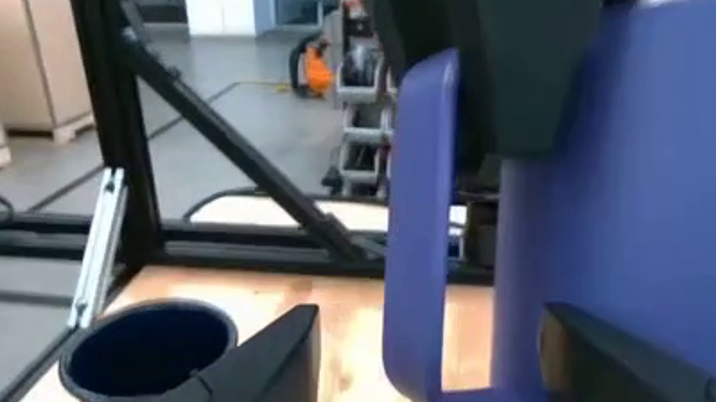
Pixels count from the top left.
- Distance and direction, both horizontal and vertical, from the gripper's aim to the dark mug @ (160, 341)?
- 0.150 m to the left and 0.149 m down.
- Given the gripper's current pointing direction, how far ahead of the fingertips is the dark mug @ (160, 341)?
- 0.235 m.
